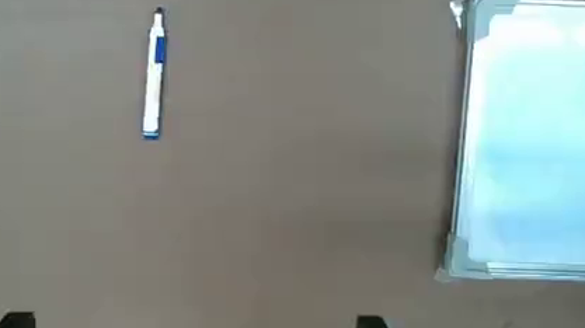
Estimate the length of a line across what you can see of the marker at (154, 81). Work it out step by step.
True span ≈ 13.5 cm
Endpoints: (150, 139), (160, 9)
Span in the image = √((160 - 150)² + (139 - 9)²) = 130 px
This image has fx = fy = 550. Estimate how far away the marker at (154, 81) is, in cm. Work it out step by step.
Depth = focal length × true span / span in the image = 550 × 13.5 / 130 = 57.1 cm
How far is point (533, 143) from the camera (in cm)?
57.1
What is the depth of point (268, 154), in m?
0.580
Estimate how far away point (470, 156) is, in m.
0.571
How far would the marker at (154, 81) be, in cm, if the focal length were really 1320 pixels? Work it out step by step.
Depth = focal length × true span / span in the image = 1320 × 13.5 / 130 = 137.1 cm
